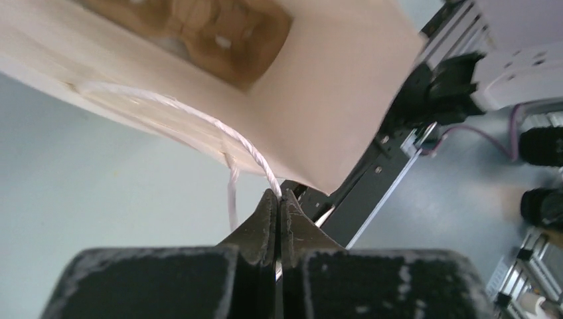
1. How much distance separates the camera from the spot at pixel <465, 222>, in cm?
58.2
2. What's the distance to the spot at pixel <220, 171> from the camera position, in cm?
39.2
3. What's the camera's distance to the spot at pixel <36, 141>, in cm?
31.3
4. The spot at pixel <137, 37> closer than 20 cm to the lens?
No.
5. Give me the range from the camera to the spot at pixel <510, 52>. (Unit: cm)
35.6
